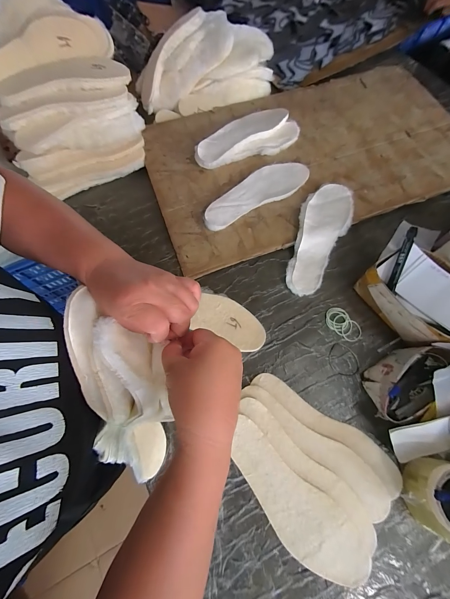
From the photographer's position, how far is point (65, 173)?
597mm

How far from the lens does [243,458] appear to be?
1.371ft

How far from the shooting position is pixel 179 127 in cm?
67.9

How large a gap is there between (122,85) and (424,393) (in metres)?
0.868

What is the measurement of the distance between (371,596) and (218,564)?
0.722 feet

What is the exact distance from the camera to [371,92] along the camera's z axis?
724 mm

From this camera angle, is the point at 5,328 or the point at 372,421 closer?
the point at 5,328

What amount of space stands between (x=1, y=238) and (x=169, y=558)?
1.202ft

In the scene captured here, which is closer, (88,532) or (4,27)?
(4,27)

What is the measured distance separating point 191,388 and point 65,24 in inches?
31.79

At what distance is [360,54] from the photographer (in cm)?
81.4

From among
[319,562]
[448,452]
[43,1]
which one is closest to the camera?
[319,562]

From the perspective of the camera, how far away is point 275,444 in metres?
0.416

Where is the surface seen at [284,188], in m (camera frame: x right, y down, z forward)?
(0.142, -0.266, 0.600)

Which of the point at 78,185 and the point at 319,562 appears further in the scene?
the point at 78,185

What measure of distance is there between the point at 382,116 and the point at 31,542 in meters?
1.030

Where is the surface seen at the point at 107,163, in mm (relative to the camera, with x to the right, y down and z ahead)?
(-291, -339, 623)

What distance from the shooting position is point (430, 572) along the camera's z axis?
368 mm

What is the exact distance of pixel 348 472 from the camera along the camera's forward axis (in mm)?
402

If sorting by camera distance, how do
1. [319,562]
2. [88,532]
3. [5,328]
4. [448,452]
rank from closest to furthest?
[5,328], [319,562], [448,452], [88,532]

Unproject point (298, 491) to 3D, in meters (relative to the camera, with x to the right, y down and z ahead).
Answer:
(0.116, 0.301, 0.393)

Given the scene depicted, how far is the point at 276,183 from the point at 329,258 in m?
0.228

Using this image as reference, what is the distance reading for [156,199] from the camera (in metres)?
0.624
